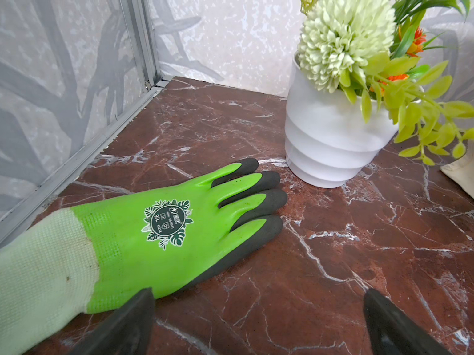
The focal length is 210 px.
**How far left or right should I steer the arm to line up with the flower pot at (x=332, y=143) in cm? Use signs: + is right.**
6.9

**How much up or down, in gripper terms, separates the jaws' aim from the flower pot in cm? Positive means down.**
-3.0

**Still short of the flower pot after the jaws advance 7.7 cm straight ahead?**
Yes.

